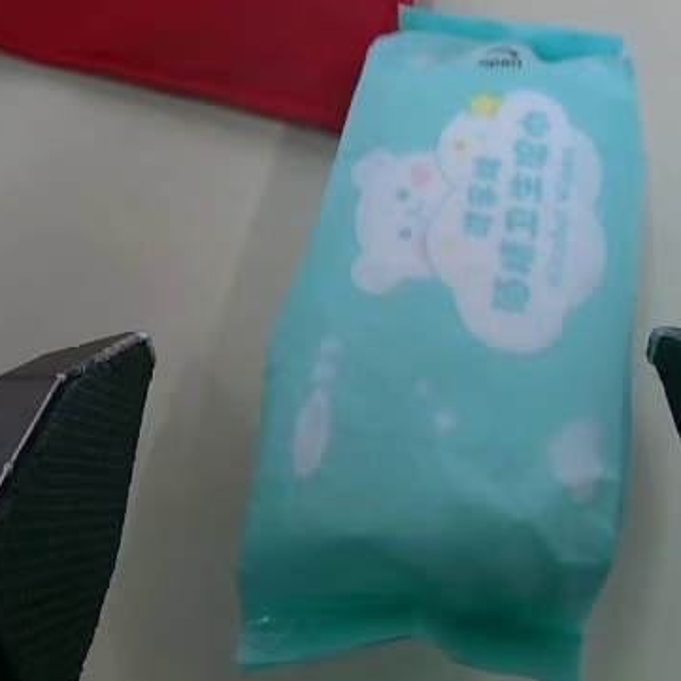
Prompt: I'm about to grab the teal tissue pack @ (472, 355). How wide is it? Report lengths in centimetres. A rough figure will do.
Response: 5 cm

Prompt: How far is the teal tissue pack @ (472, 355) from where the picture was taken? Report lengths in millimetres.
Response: 95 mm

